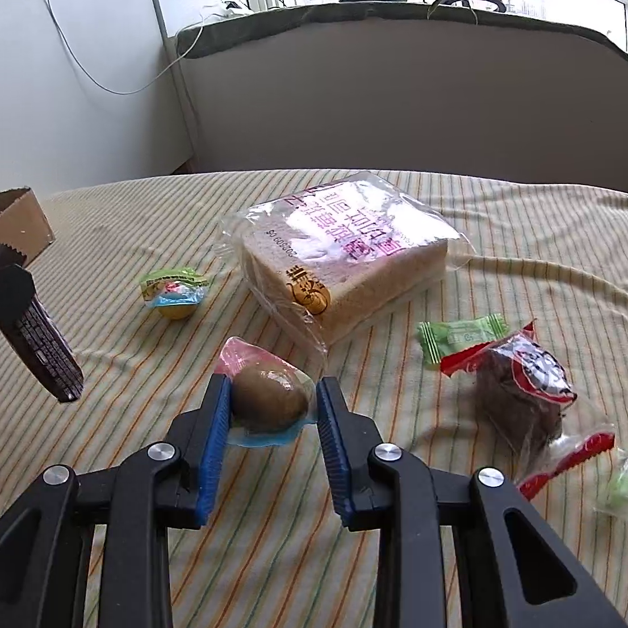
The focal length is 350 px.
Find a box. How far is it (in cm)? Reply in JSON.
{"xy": [13, 218], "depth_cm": 26.5}
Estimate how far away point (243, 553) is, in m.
0.10
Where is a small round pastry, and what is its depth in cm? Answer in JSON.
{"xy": [268, 395], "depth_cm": 11.2}
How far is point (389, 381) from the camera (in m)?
0.15
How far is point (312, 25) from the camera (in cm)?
51.9
